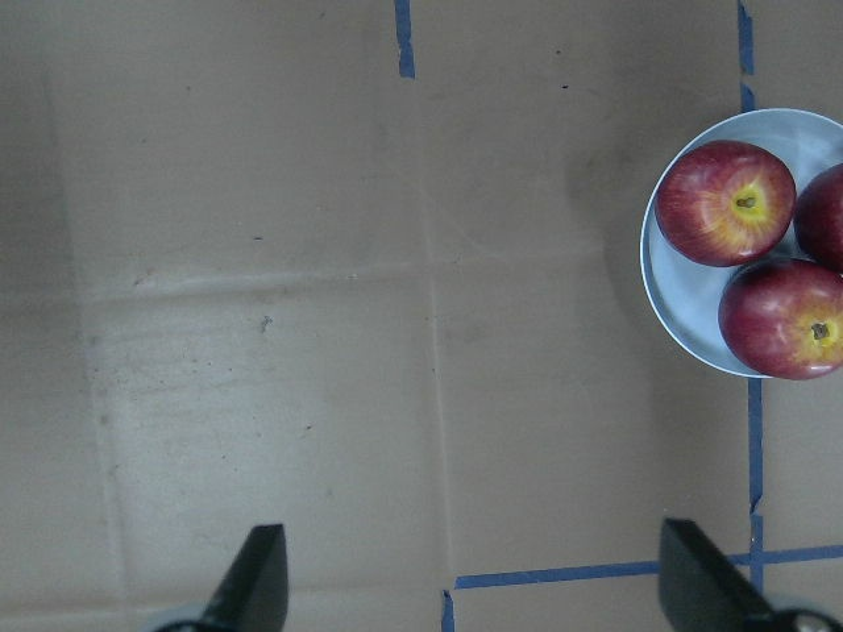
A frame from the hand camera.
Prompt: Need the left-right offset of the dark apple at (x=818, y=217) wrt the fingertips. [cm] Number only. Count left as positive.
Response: -23.6

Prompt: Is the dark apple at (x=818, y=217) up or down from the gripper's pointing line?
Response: up

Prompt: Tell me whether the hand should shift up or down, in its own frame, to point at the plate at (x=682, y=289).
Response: up

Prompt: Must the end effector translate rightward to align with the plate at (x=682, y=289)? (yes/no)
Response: yes

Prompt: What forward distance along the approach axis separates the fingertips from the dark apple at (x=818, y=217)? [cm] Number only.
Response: 23.2

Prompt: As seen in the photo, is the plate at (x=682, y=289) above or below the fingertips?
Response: above

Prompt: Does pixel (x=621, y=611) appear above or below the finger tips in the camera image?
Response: below

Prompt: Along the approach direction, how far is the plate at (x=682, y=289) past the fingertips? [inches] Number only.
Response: 10.5

